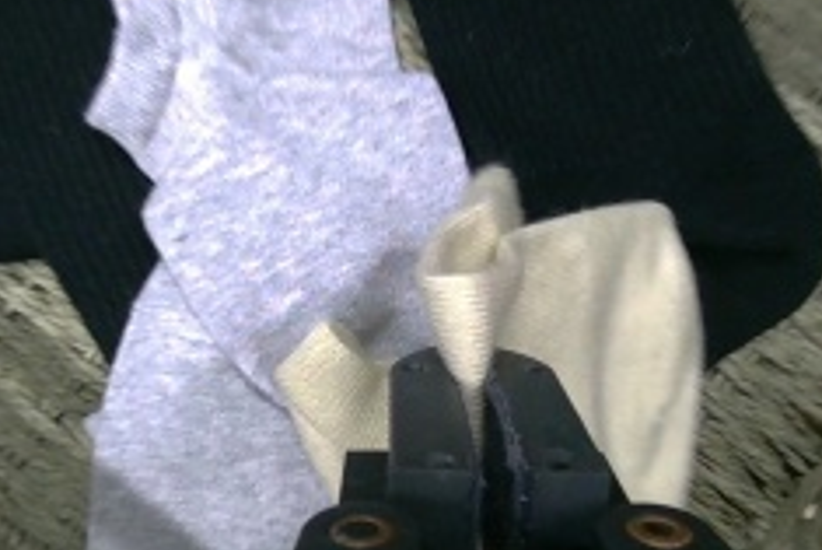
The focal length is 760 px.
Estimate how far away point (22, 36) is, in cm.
17.9
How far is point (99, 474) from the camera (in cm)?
17.7
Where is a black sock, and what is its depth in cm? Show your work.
Location: (606, 89)
Edges: (516, 172), (752, 49)
Size in pixels = sqrt((752 - 516)**2 + (172 - 49)**2) = 266 px
Real size ~ 6.4 cm
Depth = focal length * real size / size in pixels = 760 * 6.4 / 266 = 18.3 cm
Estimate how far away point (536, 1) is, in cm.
18.1
